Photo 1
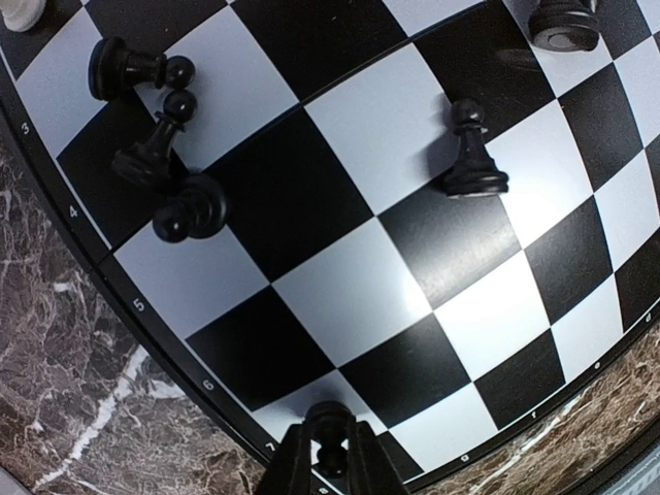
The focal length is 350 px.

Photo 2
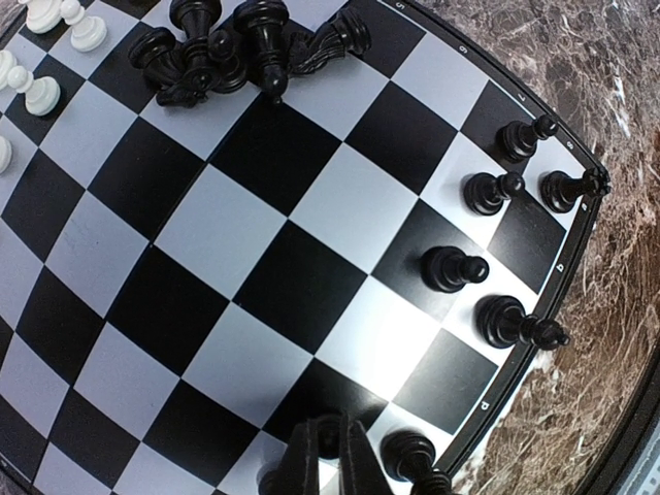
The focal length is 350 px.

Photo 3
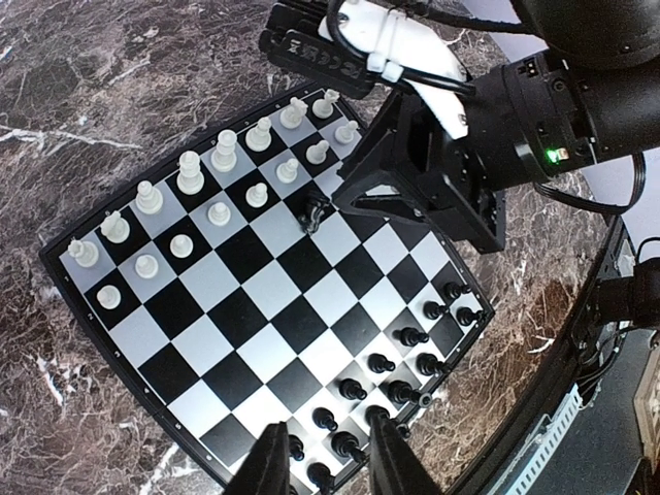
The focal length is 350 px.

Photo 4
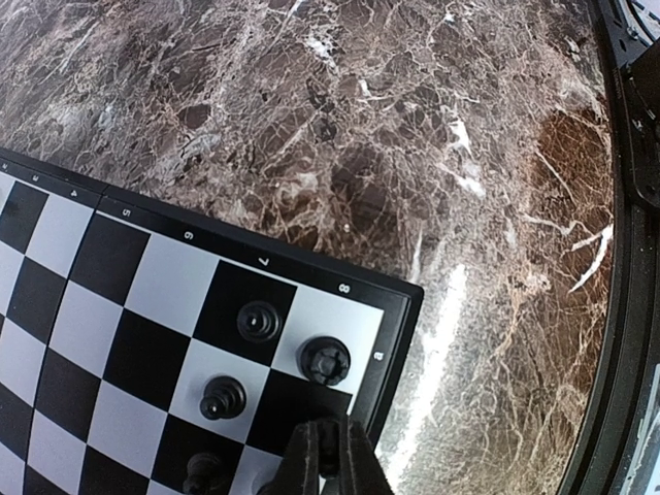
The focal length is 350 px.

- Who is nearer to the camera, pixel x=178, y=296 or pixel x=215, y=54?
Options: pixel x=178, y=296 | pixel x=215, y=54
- pixel x=178, y=296
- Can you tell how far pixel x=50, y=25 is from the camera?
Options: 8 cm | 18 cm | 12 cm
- 18 cm
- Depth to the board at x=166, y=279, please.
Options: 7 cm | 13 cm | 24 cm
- 13 cm
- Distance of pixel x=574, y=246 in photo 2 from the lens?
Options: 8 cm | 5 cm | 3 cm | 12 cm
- 12 cm
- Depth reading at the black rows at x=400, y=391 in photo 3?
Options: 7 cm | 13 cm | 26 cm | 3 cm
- 26 cm
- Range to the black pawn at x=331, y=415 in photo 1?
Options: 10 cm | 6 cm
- 10 cm
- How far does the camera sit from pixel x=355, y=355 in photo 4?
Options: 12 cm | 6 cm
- 12 cm
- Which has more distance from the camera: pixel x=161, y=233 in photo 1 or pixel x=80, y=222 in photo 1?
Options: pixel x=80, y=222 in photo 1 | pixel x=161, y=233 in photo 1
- pixel x=80, y=222 in photo 1
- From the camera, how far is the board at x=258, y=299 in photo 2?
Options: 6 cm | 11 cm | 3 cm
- 11 cm
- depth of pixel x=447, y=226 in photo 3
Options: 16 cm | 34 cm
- 16 cm
